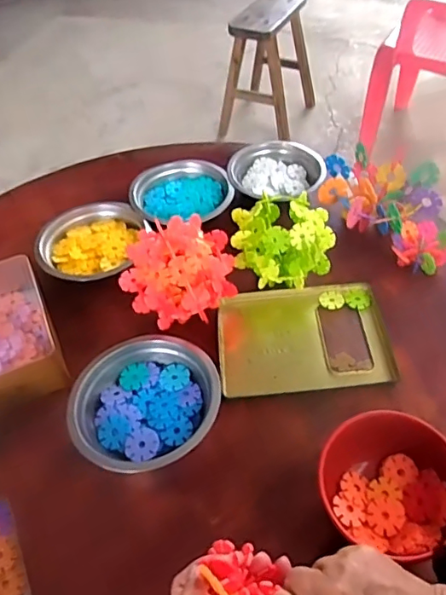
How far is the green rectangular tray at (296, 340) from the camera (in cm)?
62.0
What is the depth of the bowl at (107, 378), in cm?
53.3
